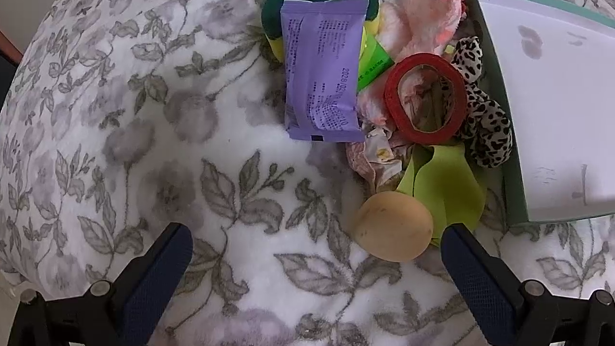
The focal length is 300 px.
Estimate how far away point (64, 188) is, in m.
0.233
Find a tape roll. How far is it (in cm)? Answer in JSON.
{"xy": [448, 71], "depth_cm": 16.7}
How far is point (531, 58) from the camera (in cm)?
22.6
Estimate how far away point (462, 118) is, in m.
0.165
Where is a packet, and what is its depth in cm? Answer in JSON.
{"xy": [322, 32], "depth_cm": 17.1}
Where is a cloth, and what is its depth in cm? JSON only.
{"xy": [143, 111], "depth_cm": 25.2}
